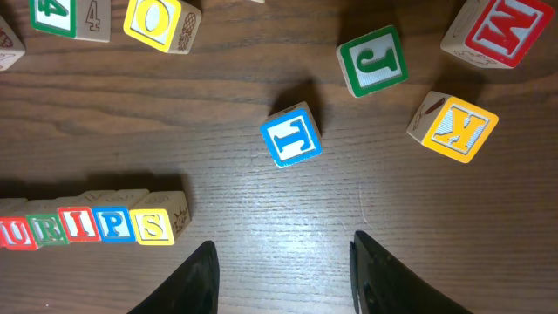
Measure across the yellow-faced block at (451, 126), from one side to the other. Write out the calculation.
Actual size: about 3.0 cm
Opposite edges: (440, 152), (463, 100)
Apparent size = sqrt((463 - 440)^2 + (152 - 100)^2) = 57 px
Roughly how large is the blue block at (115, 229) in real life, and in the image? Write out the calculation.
Actual size: about 3.0 cm
Opposite edges: (109, 206), (119, 243)
Apparent size = sqrt((119 - 109)^2 + (243 - 206)^2) = 38 px
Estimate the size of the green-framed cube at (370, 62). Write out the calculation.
Actual size: about 3.2 cm
Opposite edges: (343, 72), (402, 51)
Apparent size = sqrt((402 - 343)^2 + (72 - 51)^2) = 63 px
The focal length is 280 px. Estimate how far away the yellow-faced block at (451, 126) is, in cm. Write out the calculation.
Distance from the camera = focal length * actual size / apparent size = 280 * 3.0 / 57 = 14.7 cm
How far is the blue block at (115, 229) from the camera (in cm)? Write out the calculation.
Distance from the camera = focal length * actual size / apparent size = 280 * 3.0 / 38 = 22.1 cm
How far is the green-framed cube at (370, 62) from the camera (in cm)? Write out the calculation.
Distance from the camera = focal length * actual size / apparent size = 280 * 3.2 / 63 = 14.2 cm
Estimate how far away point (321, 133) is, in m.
0.20
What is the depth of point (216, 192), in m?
0.22
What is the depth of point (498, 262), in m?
0.21
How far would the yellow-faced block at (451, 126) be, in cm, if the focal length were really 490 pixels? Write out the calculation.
Distance from the camera = focal length * actual size / apparent size = 490 * 3.0 / 57 = 25.8 cm
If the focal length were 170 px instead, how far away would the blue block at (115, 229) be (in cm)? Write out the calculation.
Distance from the camera = focal length * actual size / apparent size = 170 * 3.0 / 38 = 13.4 cm
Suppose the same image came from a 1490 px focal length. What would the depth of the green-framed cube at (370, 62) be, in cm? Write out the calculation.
Distance from the camera = focal length * actual size / apparent size = 1490 * 3.2 / 63 = 75.7 cm
